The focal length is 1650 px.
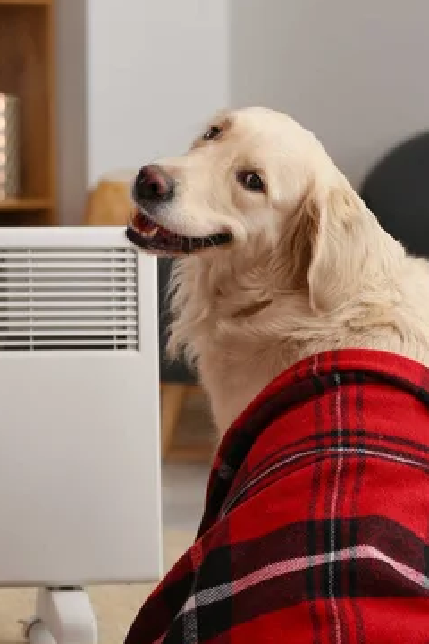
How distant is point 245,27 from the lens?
5457 millimetres

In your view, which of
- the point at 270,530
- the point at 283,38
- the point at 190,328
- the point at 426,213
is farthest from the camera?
the point at 283,38

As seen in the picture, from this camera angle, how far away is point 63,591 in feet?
7.05

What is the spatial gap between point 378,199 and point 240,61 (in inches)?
46.1

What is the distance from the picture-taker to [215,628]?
62.8 inches

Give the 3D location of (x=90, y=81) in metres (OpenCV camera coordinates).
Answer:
(-0.39, -0.76, 5.24)

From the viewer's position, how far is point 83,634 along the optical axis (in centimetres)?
211

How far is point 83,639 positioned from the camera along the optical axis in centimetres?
211

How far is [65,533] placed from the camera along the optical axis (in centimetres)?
210

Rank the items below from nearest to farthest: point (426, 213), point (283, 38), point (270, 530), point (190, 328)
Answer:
point (270, 530) → point (190, 328) → point (426, 213) → point (283, 38)

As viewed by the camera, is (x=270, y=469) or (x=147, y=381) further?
(x=147, y=381)

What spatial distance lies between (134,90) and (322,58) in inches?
24.5

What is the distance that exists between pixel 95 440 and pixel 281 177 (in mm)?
502

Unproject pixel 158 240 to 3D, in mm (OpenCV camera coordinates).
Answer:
(-61, -88, 1786)

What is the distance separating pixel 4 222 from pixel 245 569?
13.3 feet

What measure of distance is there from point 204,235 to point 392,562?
41cm

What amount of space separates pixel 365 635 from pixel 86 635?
2.10ft

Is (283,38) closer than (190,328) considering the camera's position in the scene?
No

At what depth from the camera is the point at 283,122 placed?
1801mm

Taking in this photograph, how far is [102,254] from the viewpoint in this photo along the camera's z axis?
2.12 meters

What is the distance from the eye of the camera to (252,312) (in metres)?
1.85

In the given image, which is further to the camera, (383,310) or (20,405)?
(20,405)

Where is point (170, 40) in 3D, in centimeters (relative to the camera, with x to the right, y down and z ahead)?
(-14, -91, 540)
